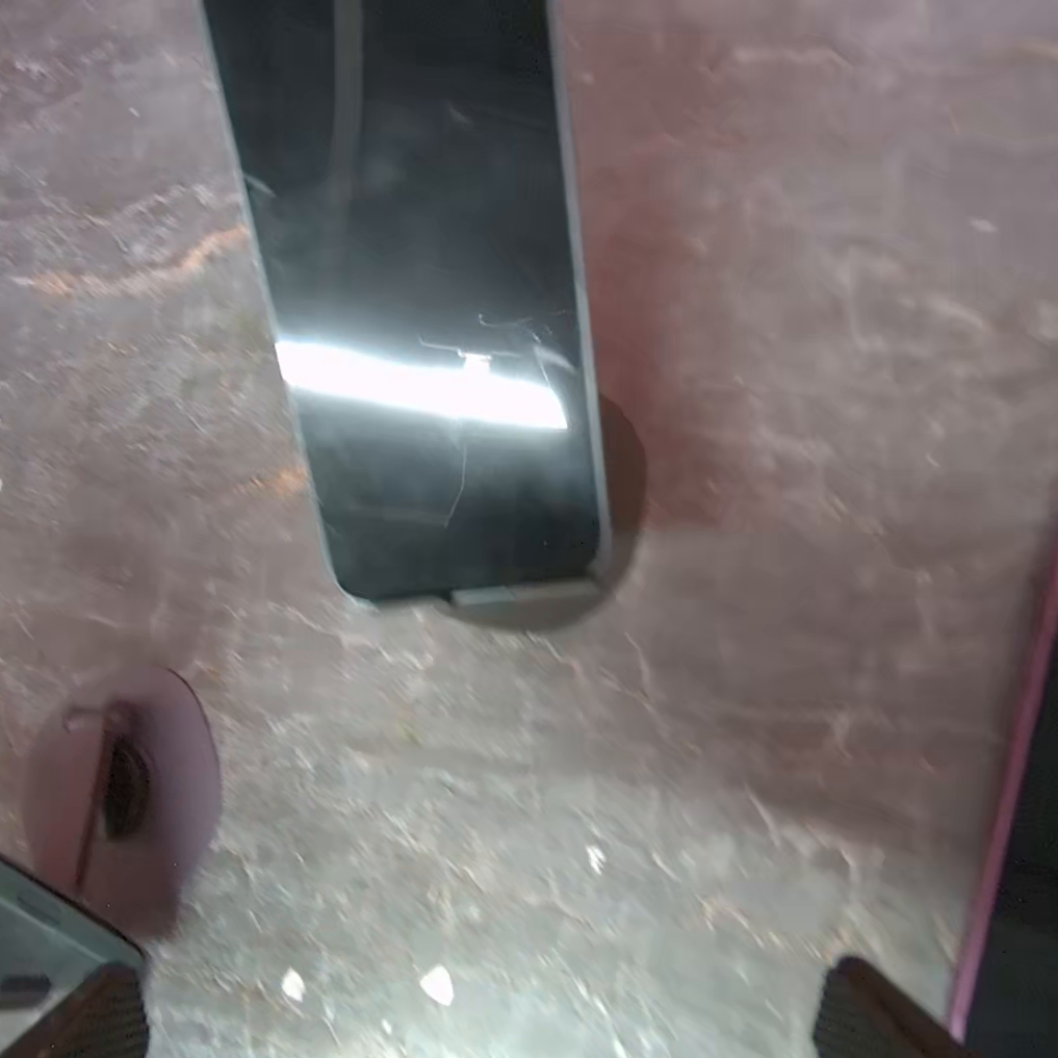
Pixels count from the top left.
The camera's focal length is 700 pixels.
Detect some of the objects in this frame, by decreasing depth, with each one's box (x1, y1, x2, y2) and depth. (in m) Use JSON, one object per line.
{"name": "round phone stand", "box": [22, 667, 221, 940], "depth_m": 0.247}
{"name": "black smartphone", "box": [204, 0, 608, 602], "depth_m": 0.145}

